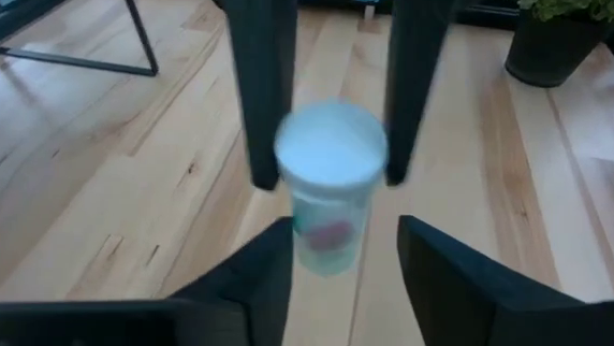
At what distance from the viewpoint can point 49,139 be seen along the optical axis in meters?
0.308

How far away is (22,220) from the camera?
0.253 meters

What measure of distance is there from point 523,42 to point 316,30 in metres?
0.237

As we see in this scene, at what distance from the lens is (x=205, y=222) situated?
0.835 feet

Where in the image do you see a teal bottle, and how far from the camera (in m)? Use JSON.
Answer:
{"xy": [330, 196], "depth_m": 0.077}

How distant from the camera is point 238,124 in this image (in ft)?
1.068

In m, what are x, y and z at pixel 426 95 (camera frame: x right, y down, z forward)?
(0.028, -0.018, 0.080)

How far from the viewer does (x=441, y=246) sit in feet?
0.266

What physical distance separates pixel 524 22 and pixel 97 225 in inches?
17.00

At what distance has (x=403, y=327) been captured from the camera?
0.683 feet

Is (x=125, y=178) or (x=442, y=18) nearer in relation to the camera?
(x=442, y=18)

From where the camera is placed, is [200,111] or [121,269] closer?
[121,269]

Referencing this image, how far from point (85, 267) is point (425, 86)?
24.4 cm

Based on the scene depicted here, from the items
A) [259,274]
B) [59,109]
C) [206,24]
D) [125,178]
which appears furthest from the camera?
[206,24]

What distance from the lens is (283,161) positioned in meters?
0.079

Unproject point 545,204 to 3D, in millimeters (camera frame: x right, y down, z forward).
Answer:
(189, 25, 270)

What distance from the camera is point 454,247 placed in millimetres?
81

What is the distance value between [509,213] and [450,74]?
18.8 centimetres
